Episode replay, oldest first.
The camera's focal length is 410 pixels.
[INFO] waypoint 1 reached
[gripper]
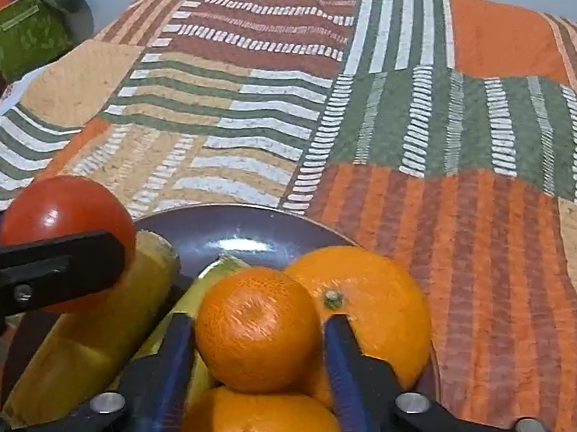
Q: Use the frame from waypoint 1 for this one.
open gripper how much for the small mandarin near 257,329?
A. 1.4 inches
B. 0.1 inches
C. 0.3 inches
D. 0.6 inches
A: A. 1.4 inches
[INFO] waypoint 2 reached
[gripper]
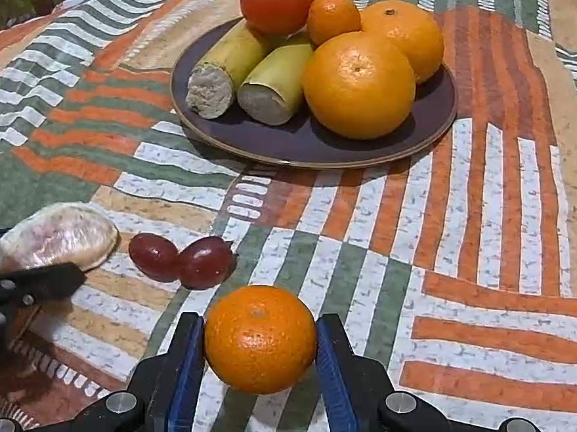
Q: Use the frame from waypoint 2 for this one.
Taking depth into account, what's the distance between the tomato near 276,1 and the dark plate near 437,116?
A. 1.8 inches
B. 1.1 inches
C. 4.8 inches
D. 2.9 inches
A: C. 4.8 inches
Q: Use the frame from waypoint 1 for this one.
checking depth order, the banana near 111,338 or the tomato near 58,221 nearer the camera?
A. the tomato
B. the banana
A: A. the tomato
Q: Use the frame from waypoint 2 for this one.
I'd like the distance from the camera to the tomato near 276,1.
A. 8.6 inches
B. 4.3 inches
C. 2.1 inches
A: A. 8.6 inches
